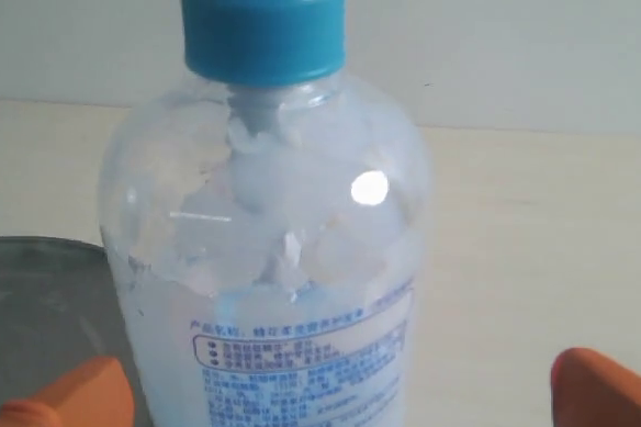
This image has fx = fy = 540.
need the TCP aimed at the bottle at x=265, y=191, camera frame up or down? Reply in plain English. Going by the hand-eye camera, the hand must shift toward the bottle at x=265, y=191 up.
Left or right: which way must the jaws travel to line up with the bottle at x=265, y=191? Reply in plain English. To bring the tool in line with the bottle at x=265, y=191, nudge it left.
